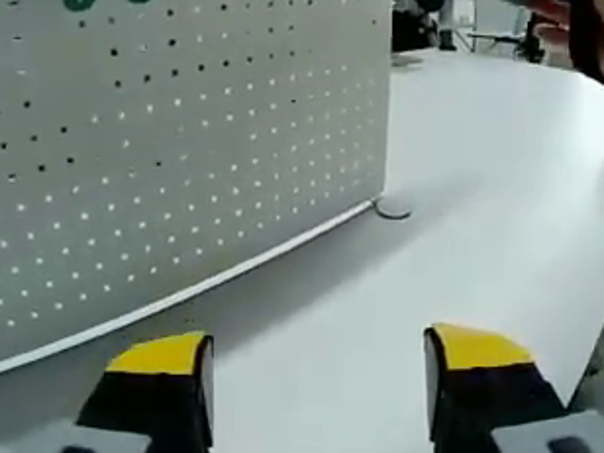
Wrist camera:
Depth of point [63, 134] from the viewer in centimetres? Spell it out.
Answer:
twenty-eight centimetres
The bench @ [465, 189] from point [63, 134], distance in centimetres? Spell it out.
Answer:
fifty-six centimetres
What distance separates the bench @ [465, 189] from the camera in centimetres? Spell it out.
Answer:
sixty-two centimetres
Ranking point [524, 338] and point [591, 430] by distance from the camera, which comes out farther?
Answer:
point [524, 338]
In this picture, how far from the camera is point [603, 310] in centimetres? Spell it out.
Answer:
thirty-six centimetres
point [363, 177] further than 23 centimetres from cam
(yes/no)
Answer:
yes
